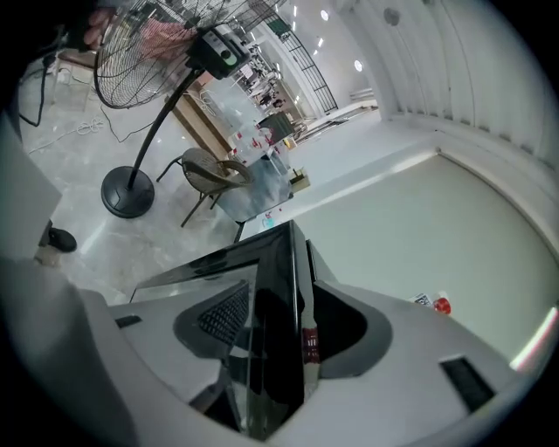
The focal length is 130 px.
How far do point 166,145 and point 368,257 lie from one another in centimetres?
209.5

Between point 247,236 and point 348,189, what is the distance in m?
1.187

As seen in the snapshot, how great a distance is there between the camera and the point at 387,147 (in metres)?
1.110

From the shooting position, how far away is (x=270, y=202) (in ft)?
4.759

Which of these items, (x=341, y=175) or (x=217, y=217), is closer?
(x=341, y=175)

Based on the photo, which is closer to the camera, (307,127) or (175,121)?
(175,121)

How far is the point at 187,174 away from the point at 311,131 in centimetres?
624.5

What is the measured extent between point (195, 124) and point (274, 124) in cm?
142.2

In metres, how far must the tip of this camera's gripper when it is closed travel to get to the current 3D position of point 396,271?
0.908

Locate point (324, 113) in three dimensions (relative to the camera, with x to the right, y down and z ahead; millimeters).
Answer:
(2261, -5612, 5755)

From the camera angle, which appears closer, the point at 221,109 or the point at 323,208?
the point at 323,208

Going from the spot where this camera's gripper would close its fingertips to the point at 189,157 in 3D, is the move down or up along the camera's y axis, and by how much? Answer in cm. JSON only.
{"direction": "up", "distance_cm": 49.7}

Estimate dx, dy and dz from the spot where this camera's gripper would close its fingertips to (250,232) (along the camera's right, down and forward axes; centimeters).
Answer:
(-33.7, 8.9, 131.3)

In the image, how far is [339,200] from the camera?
1.332 meters

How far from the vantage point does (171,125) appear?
3.710 feet

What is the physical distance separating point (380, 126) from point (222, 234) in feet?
9.181

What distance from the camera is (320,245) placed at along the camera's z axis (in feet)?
3.577

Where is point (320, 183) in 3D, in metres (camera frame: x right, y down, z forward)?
(0.401, -0.377, 1.334)

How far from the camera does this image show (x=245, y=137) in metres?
1.699

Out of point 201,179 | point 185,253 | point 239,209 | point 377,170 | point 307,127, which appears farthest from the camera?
point 307,127

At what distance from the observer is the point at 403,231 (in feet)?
2.411

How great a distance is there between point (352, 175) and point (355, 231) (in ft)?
1.961

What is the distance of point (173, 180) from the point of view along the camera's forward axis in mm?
1011

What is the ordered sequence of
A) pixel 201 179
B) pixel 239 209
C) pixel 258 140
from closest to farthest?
1. pixel 201 179
2. pixel 239 209
3. pixel 258 140

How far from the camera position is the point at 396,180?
1041mm

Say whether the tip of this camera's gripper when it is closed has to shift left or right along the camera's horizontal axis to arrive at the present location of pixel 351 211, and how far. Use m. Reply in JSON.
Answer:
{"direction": "right", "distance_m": 0.650}

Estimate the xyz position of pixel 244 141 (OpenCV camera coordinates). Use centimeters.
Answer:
(-52.3, -110.8, 169.4)
